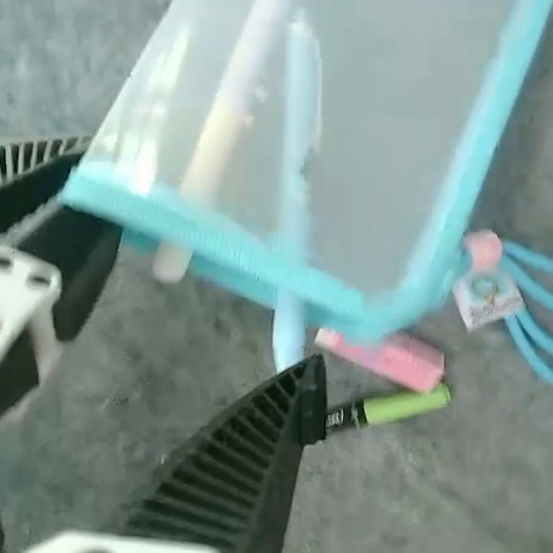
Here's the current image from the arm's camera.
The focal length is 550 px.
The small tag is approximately 2.8 centimetres in width.
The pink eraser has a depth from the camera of 25.2 centimetres.
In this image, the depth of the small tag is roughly 25.5 centimetres.
